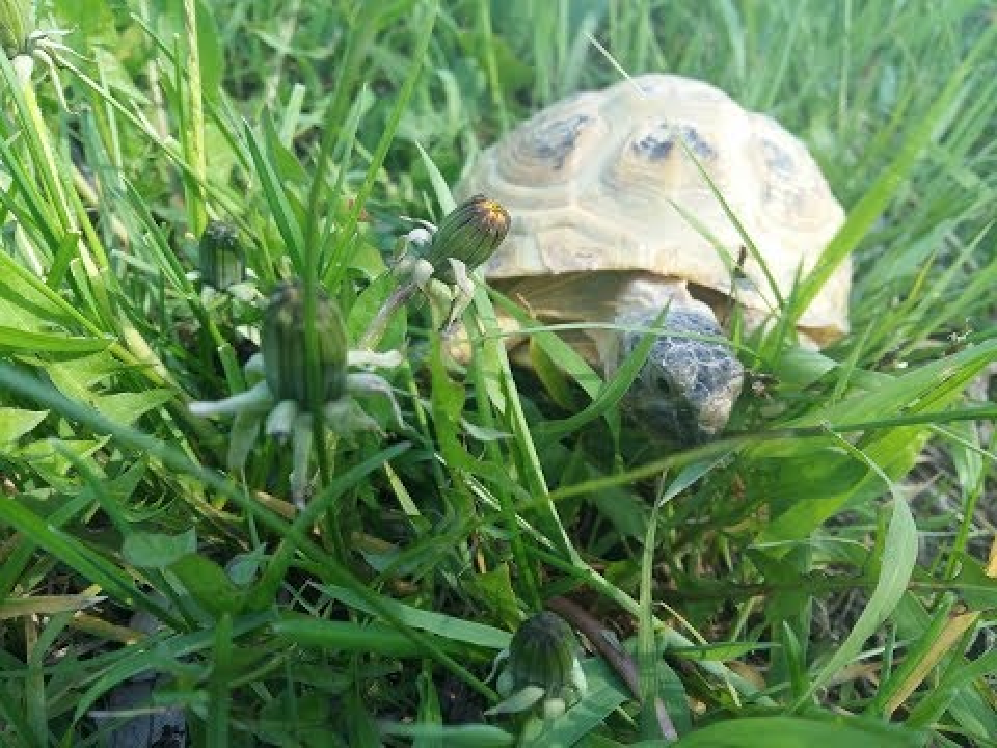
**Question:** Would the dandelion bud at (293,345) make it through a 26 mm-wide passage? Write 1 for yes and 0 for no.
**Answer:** 1

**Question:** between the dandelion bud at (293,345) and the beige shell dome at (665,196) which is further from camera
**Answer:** The beige shell dome, it's more distant.

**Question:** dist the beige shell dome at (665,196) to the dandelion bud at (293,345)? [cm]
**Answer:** The distance is about 18.4 cm.

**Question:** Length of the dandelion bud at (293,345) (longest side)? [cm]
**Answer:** I'd say 2.0 cm.

